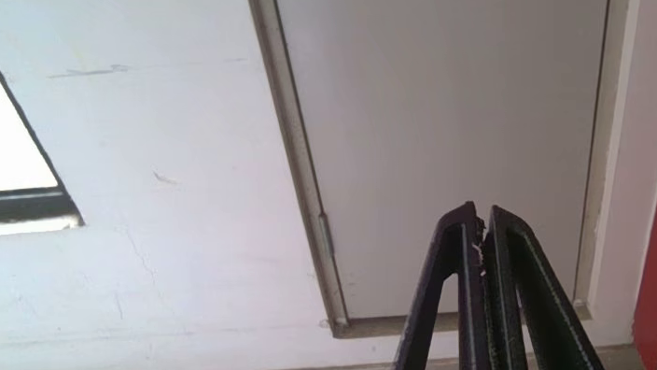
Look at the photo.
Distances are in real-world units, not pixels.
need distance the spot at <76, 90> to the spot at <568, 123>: 81.1 cm
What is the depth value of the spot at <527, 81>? 99.4 cm
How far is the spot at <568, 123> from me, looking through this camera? 102.6 cm
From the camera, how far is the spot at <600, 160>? 105.8 cm
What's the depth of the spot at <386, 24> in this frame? 97.1 cm
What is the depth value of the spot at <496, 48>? 96.8 cm
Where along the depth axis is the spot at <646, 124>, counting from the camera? 97.3 cm
